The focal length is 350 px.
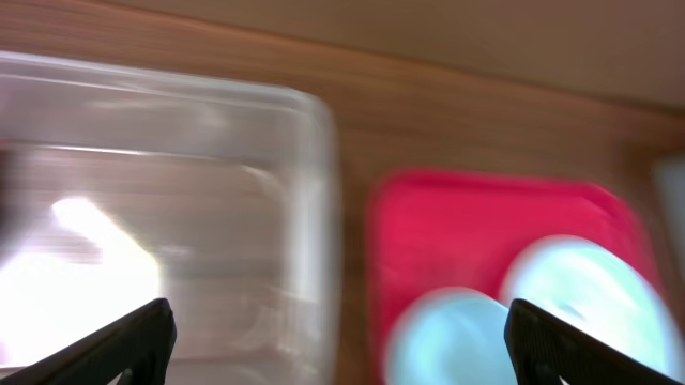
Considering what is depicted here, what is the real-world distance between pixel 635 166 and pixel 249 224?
448 mm

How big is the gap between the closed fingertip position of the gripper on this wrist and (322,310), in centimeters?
19.5

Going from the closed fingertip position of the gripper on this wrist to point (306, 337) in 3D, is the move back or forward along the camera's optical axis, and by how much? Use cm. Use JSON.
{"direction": "forward", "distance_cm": 17.6}

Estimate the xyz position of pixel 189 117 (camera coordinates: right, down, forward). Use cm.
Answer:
(-10.5, -5.2, 23.7)

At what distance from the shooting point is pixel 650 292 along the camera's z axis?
340mm

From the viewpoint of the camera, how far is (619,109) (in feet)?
1.43

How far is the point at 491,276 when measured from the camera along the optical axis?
0.32m

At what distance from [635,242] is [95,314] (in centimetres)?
50.6

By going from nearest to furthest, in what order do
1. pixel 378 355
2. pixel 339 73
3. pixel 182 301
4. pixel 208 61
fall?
pixel 182 301
pixel 378 355
pixel 208 61
pixel 339 73

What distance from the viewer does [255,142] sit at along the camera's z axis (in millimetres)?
269

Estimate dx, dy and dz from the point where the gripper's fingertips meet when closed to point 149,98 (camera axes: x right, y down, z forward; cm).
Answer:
(-12.2, -9.4, 12.4)

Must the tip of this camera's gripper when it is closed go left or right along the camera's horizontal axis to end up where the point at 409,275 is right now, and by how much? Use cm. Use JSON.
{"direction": "right", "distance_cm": 5.9}

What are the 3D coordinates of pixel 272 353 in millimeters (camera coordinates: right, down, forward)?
(-54, 121, 262)

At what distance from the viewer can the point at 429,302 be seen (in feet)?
0.99

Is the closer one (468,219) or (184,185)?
(184,185)

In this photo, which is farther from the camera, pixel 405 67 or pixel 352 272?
pixel 405 67

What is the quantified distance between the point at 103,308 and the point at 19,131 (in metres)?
0.14

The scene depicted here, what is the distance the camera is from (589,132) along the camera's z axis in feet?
1.35

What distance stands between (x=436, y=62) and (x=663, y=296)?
34.6cm

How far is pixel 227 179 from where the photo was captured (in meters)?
0.29

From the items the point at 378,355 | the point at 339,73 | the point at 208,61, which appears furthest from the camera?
the point at 339,73

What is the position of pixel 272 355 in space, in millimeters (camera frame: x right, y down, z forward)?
(-54, 122, 261)

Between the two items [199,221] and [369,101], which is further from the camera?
[369,101]

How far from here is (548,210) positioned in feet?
1.18

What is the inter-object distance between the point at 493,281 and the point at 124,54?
39.3 centimetres

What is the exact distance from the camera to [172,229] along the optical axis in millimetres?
270
